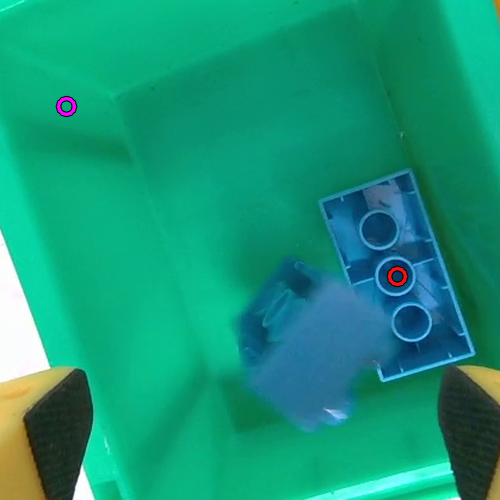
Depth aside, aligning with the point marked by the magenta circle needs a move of 59 millimetres to the left and 40 millimetres up.
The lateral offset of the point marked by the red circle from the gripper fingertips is 45 millimetres to the right.
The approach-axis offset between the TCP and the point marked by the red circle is 61 millimetres.
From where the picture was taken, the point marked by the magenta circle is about 141 millimetres away.
